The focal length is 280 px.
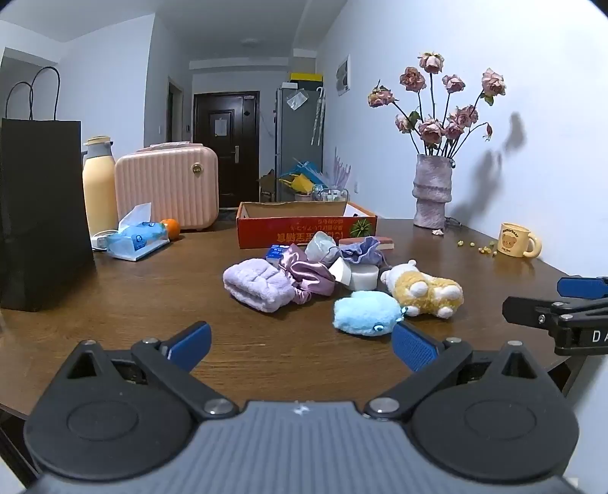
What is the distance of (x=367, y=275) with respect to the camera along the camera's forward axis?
1.436 feet

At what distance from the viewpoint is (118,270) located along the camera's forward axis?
0.49 metres

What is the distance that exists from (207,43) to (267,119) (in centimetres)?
180.1

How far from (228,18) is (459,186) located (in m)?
3.29

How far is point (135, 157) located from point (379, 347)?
74.4 cm

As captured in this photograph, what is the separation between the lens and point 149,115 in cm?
250.3

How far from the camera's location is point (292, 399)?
0.23 metres

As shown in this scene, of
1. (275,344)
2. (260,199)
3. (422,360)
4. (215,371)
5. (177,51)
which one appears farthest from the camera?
(260,199)

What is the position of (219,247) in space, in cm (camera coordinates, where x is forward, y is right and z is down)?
(63.2, -18.9, -1.3)

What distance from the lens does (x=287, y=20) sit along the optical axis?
2589 millimetres

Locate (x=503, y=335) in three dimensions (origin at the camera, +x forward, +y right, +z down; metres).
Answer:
(0.309, 0.278, 0.113)

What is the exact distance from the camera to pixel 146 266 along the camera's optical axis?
1.703ft

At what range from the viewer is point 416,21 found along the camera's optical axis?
3.307 ft

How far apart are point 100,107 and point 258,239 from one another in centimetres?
300.1

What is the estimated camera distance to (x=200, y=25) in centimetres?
249.5

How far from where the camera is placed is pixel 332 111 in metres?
2.71

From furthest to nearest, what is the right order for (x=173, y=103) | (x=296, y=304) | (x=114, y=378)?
(x=173, y=103)
(x=296, y=304)
(x=114, y=378)

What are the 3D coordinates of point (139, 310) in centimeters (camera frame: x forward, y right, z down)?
(36.3, -24.0, 8.3)

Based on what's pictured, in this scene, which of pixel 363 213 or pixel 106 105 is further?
pixel 106 105

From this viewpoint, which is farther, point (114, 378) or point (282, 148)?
point (282, 148)

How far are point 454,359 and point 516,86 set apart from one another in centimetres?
96.7

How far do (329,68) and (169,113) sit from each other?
2.33 meters

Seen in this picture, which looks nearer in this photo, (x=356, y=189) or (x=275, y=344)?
(x=275, y=344)
